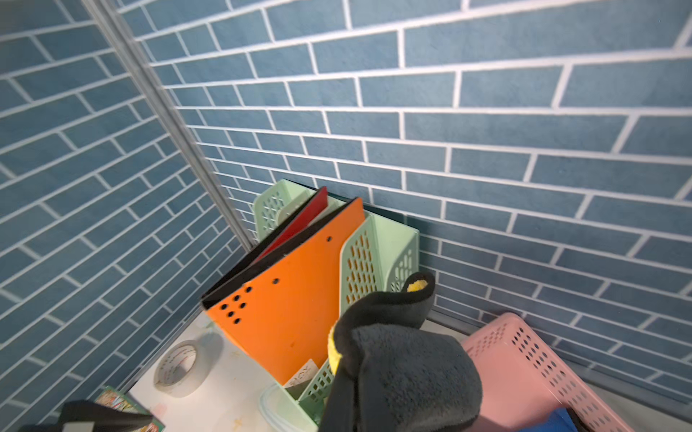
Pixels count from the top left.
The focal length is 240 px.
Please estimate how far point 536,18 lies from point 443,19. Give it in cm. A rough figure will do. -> Roughly 8 centimeters
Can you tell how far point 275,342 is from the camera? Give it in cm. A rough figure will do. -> Roughly 35 centimeters
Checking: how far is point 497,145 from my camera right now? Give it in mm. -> Roughly 289 millimeters
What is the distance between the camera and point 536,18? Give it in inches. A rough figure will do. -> Roughly 8 inches
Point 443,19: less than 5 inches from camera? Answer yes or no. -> No
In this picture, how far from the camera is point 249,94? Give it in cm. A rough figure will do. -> Roughly 42 centimeters
